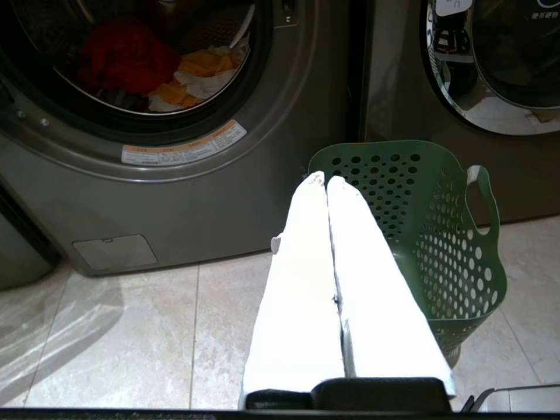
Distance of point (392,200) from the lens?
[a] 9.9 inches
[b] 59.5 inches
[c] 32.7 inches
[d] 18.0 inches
c
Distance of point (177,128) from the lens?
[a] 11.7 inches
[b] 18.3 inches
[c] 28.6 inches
c
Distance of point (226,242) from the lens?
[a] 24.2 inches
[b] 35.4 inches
b
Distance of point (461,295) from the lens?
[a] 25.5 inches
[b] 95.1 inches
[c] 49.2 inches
a
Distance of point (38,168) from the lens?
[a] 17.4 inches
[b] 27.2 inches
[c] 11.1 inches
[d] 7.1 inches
b
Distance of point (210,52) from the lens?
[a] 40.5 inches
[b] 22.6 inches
a
